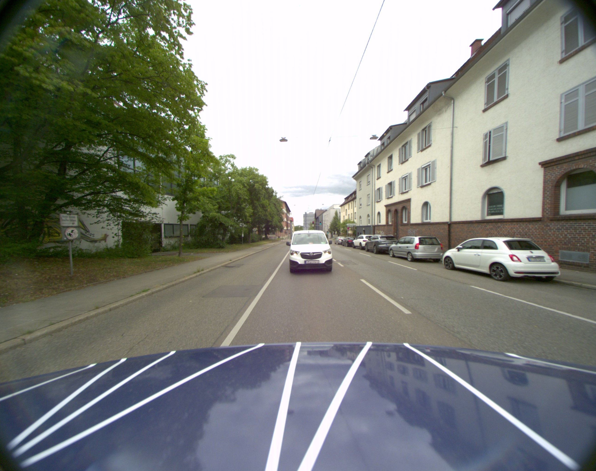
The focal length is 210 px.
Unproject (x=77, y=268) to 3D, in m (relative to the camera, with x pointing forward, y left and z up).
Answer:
(7.95, 8.44, -1.17)

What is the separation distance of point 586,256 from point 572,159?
12.0 feet

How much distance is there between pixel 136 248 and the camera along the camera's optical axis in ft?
40.6

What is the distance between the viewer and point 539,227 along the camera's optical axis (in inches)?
362

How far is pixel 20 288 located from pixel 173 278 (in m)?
3.65

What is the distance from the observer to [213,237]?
68.1 ft

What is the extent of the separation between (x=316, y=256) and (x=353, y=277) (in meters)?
1.70

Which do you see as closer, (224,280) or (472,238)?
(224,280)

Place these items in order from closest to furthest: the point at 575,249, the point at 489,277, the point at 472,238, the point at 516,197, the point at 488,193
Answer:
the point at 489,277 → the point at 575,249 → the point at 516,197 → the point at 488,193 → the point at 472,238

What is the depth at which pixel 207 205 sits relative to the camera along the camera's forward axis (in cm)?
1903

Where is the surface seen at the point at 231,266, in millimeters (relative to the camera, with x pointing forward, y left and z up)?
(12139, 3915, -1656)

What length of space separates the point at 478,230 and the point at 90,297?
1760 centimetres

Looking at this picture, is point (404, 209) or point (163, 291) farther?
point (404, 209)

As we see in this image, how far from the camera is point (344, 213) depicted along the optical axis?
6518cm

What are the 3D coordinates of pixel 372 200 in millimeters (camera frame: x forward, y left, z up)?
(30304, -10666, 5425)

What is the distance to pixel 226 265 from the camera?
11.8m

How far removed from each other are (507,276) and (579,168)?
5423 millimetres

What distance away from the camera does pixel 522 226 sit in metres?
9.90

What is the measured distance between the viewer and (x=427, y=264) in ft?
39.9

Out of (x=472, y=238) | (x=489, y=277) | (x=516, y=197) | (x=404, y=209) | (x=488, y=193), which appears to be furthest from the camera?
(x=404, y=209)

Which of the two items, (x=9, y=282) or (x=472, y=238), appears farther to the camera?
(x=472, y=238)

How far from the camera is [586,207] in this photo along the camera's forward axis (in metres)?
7.90

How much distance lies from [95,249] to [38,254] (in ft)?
15.9
